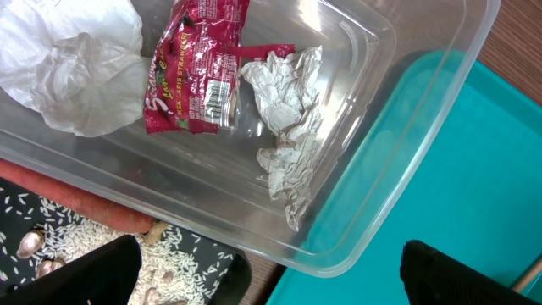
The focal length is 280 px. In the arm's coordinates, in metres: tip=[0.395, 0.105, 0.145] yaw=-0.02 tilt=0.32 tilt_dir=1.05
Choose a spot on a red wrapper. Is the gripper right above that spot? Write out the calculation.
Red wrapper: pixel (198, 53)
Where the gripper would land: (244, 163)
Offset right in the picture ≈ -0.034 m
Offset up in the picture ≈ 0.085 m
Picture right, in the arm's axes = (cos(yaw), sin(yaw)) = (cos(-0.02), sin(-0.02)) = (1.000, -0.020)
Picture up, in the arm's axes = (-sin(yaw), cos(yaw)) = (0.020, 1.000)
Move = offset right · picture right + offset up · picture up = -0.034 · (1.000, -0.020) + 0.085 · (0.020, 1.000) = (-0.032, 0.086) m
New position = tip + move = (0.395, 0.105) + (-0.032, 0.086) = (0.363, 0.191) m
Distance to move = √((-0.032)² + 0.086²) = 0.092 m
Lined up (within 0.02 m)? 0.092 ≥ 0.02, so no
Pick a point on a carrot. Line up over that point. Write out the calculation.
Carrot: pixel (98, 208)
Where the gripper would land: (244, 163)
Offset right in the picture ≈ -0.111 m
Offset up in the picture ≈ -0.028 m
Picture right, in the arm's axes = (cos(yaw), sin(yaw)) = (cos(-0.02), sin(-0.02)) = (1.000, -0.020)
Picture up, in the arm's axes = (-sin(yaw), cos(yaw)) = (0.020, 1.000)
Move = offset right · picture right + offset up · picture up = -0.111 · (1.000, -0.020) + (-0.028) · (0.020, 1.000) = (-0.112, -0.026) m
New position = tip + move = (0.395, 0.105) + (-0.112, -0.026) = (0.283, 0.079) m
Distance to move = √((-0.112)² + (-0.026)²) = 0.115 m
Already lined up (within 0.02 m)? 0.115 ≥ 0.02, so no
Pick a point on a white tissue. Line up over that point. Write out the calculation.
White tissue: pixel (281, 79)
Where the gripper would land: (244, 163)
Offset right in the picture ≈ 0.028 m
Offset up in the picture ≈ 0.069 m
Picture right, in the arm's axes = (cos(yaw), sin(yaw)) = (cos(-0.02), sin(-0.02)) = (1.000, -0.020)
Picture up, in the arm's axes = (-sin(yaw), cos(yaw)) = (0.020, 1.000)
Move = offset right · picture right + offset up · picture up = 0.028 · (1.000, -0.020) + 0.069 · (0.020, 1.000) = (0.029, 0.068) m
New position = tip + move = (0.395, 0.105) + (0.029, 0.068) = (0.424, 0.173) m
Distance to move = √(0.029² + 0.068²) = 0.074 m
Already lined up (within 0.02 m)? 0.074 ≥ 0.02, so no
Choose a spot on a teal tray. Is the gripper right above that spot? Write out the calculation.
Teal tray: pixel (467, 208)
Where the gripper would land: (244, 163)
Offset right in the picture ≈ 0.231 m
Offset up in the picture ≈ -0.055 m
Picture right, in the arm's axes = (cos(yaw), sin(yaw)) = (cos(-0.02), sin(-0.02)) = (1.000, -0.020)
Picture up, in the arm's axes = (-sin(yaw), cos(yaw)) = (0.020, 1.000)
Move = offset right · picture right + offset up · picture up = 0.231 · (1.000, -0.020) + (-0.055) · (0.020, 1.000) = (0.230, -0.060) m
New position = tip + move = (0.395, 0.105) + (0.230, -0.060) = (0.625, 0.045) m
Distance to move = √(0.230² + (-0.060)²) = 0.238 m
Lined up (within 0.02 m)? 0.238 ≥ 0.02, so no
